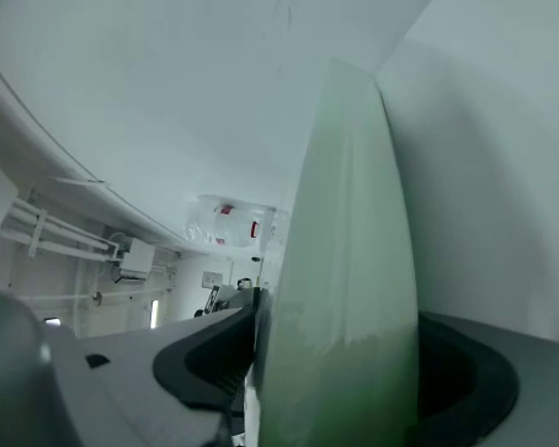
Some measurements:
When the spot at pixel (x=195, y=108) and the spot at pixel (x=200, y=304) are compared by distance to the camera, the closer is the spot at pixel (x=195, y=108).
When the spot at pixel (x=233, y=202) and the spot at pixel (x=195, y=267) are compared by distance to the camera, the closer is the spot at pixel (x=233, y=202).
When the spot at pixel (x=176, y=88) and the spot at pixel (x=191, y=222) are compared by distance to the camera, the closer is the spot at pixel (x=176, y=88).
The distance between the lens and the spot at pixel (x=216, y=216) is 45 inches.
